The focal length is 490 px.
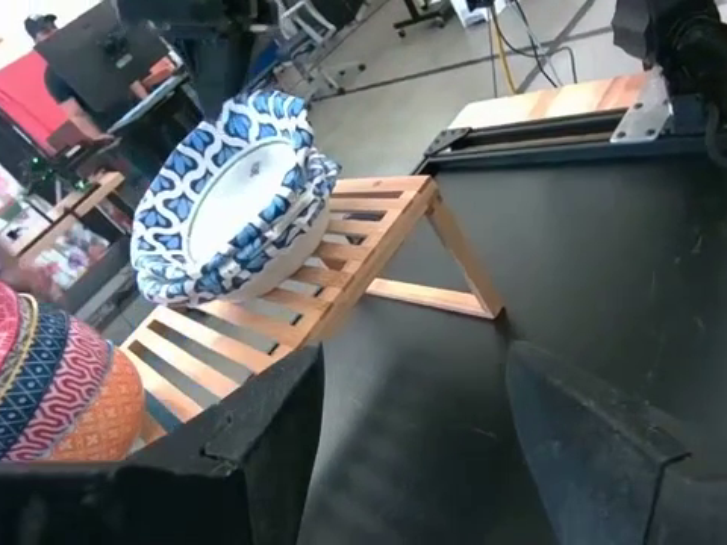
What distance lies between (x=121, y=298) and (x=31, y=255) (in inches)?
28.66

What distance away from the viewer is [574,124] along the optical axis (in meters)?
0.621

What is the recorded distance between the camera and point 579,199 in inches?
21.33

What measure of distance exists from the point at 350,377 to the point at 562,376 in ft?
1.550

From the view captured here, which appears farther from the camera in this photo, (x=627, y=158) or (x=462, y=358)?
(x=627, y=158)

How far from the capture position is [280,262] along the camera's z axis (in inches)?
14.64

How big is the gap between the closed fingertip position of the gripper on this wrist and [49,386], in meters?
0.277

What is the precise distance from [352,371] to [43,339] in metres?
0.316

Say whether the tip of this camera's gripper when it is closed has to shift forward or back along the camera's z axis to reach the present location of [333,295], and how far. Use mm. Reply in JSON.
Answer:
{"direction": "forward", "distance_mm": 246}

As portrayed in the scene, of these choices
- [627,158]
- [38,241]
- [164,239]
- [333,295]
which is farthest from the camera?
[38,241]

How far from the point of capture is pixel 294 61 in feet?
15.265

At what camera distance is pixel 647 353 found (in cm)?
37.6

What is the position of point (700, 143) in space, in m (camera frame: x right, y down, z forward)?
(0.336, -0.129, 0.480)

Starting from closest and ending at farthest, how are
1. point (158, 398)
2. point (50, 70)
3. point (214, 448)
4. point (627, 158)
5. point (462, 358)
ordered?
point (214, 448) → point (158, 398) → point (462, 358) → point (627, 158) → point (50, 70)

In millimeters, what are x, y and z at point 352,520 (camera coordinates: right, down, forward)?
(-10, 212, 417)

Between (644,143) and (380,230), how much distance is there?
334 mm

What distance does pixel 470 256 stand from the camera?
1.470 ft

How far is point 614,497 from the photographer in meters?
0.066

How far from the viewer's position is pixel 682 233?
0.434 metres

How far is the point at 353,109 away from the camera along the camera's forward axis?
12.985 feet

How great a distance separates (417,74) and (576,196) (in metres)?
3.497

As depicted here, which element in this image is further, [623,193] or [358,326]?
[358,326]

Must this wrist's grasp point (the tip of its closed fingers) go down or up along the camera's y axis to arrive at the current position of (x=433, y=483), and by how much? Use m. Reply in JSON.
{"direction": "down", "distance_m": 0.153}

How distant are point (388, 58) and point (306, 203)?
14.589 feet

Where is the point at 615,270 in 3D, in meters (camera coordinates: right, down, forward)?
(0.234, -0.002, 0.448)

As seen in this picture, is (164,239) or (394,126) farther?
(394,126)

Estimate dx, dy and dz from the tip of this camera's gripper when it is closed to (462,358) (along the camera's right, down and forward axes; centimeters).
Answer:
(8.5, 6.3, 36.6)
